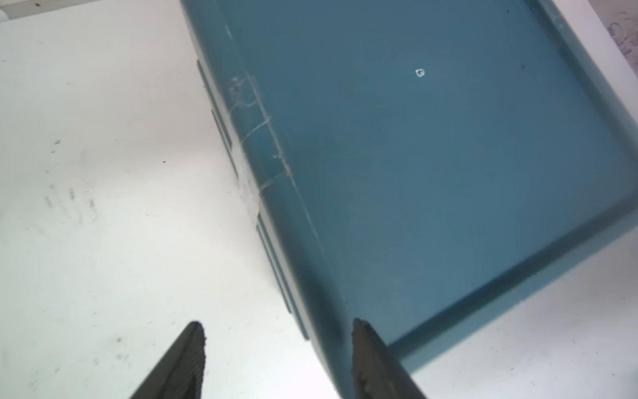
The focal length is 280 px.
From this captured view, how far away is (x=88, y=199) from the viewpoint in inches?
11.51

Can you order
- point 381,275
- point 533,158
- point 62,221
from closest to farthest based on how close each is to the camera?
1. point 381,275
2. point 533,158
3. point 62,221

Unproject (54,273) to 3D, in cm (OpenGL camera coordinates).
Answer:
(-29.0, -7.6, -27.4)

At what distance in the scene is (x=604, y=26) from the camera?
0.560 m

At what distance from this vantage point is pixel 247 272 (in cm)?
32.4

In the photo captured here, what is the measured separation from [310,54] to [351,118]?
0.119 ft

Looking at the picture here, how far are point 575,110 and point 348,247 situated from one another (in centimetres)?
14.5

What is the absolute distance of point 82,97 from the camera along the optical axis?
30.7 centimetres

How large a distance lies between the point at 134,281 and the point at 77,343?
77 millimetres

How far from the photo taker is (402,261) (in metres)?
0.128

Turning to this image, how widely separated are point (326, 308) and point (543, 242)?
4.24 inches

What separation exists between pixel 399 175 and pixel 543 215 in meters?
0.073

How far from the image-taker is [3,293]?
0.854ft

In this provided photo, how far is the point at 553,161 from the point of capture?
0.510ft

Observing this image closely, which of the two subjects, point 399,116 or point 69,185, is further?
point 69,185

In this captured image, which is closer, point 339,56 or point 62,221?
point 339,56

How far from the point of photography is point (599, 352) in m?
0.417

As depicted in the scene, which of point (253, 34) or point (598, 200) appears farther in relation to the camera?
point (598, 200)

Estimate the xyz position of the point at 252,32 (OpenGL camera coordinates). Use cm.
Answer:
(-3.3, 7.7, -12.8)

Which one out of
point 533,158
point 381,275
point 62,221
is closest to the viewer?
point 381,275

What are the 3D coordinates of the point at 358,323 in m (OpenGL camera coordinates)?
(0.012, -0.037, -0.096)

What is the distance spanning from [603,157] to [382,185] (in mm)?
121

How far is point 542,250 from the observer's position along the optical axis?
0.145 metres
